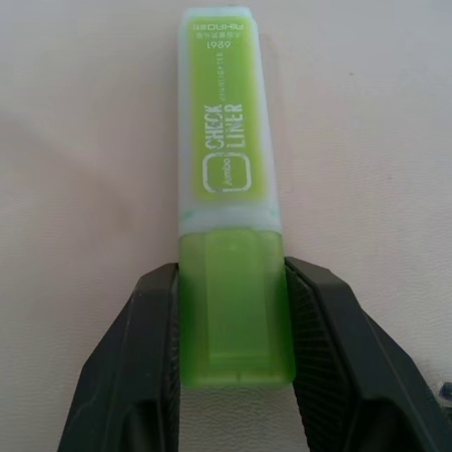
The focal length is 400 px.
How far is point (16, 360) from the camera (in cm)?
9.3
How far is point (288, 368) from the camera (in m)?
0.080
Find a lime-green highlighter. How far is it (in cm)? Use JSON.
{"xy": [234, 298], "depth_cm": 8.3}
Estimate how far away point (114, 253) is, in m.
0.103
